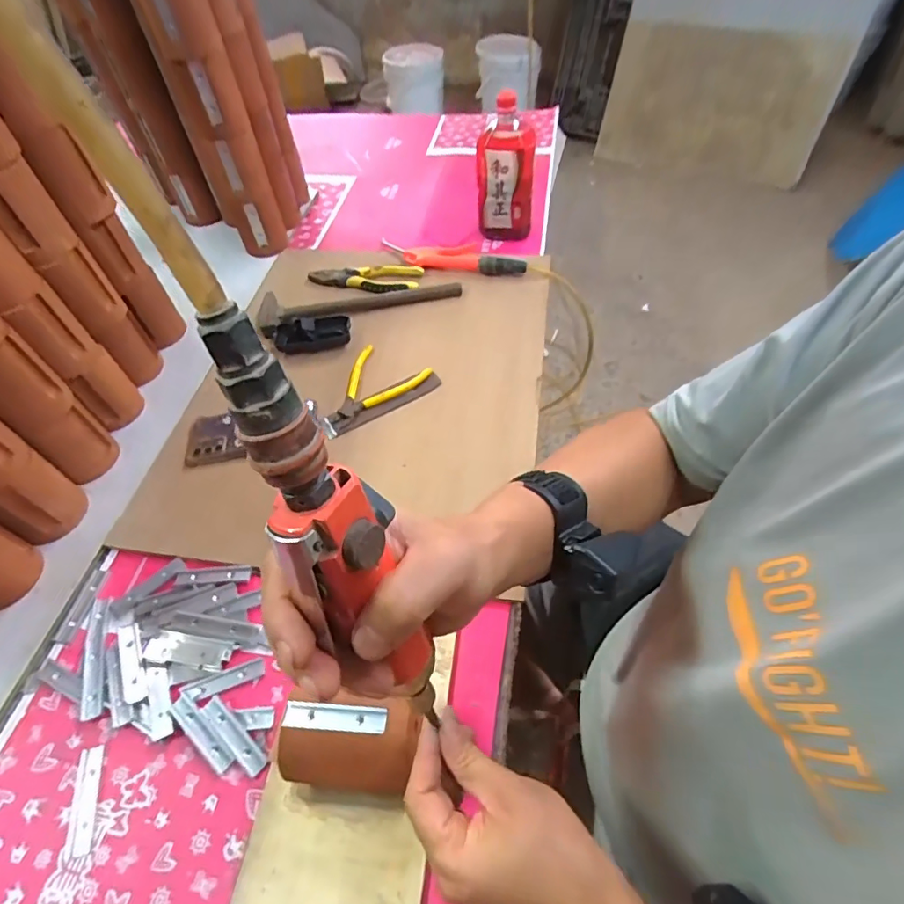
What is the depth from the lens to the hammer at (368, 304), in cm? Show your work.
Opposite edges: (256, 327), (459, 283)
Actual size parallel to the image plane ≈ 32.0 cm
Apparent size = √((459 − 256)² + (327 − 283)²) = 208 px
Focal length ≈ 510 px
Depth = focal length × actual size / apparent size = 510 × 32.0 / 208 = 78.5 cm
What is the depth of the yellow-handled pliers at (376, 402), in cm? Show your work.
Opposite edges: (319, 422), (432, 368)
Actual size parallel to the image plane ≈ 17.2 cm
Apparent size = √((432 − 319)² + (422 − 368)²) = 125 px
Depth = focal length × actual size / apparent size = 510 × 17.2 / 125 = 70.2 cm
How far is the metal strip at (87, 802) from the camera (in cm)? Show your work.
Opposite edges: (91, 748), (78, 858)
Actual size parallel to the image plane ≈ 9.7 cm
Apparent size = √((91 − 78)² + (858 − 748)²) = 111 px
Depth = focal length × actual size / apparent size = 510 × 9.7 / 111 = 44.6 cm
